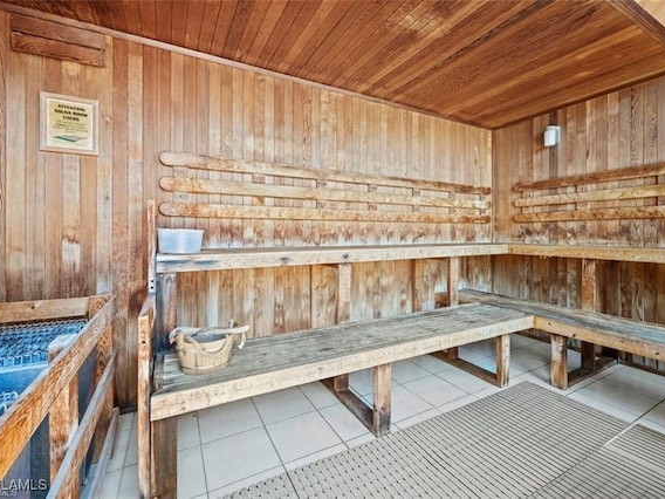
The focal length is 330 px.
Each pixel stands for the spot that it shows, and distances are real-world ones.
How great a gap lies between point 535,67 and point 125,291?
3.22m

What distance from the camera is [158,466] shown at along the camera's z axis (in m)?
1.36

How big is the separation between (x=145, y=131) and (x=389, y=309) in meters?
2.42

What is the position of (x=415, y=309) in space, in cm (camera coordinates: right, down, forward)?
(79, 57, 316)

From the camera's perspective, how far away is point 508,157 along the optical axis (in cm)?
365

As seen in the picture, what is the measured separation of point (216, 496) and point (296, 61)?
2554 millimetres

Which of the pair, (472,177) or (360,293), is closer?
(360,293)

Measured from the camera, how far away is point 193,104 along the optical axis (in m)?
2.28

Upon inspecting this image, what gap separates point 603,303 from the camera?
9.54ft

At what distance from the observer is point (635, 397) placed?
7.24 ft

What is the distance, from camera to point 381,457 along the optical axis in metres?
1.67

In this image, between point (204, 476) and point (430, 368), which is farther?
point (430, 368)

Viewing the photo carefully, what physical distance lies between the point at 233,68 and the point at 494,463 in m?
2.86

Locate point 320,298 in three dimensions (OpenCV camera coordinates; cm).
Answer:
(-10, 40, 277)

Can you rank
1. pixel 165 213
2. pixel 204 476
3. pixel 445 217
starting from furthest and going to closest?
pixel 445 217, pixel 165 213, pixel 204 476

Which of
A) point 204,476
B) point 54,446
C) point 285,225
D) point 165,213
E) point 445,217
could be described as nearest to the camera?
point 54,446

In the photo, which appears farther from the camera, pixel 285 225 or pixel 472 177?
pixel 472 177

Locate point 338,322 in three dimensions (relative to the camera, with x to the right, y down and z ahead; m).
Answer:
(0.05, 0.50, 2.30)

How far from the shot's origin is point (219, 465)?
64.6 inches

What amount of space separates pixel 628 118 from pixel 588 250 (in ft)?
4.03

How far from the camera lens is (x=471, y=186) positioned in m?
3.63

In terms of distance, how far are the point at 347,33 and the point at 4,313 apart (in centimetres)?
238

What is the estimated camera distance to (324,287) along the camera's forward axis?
2.81m
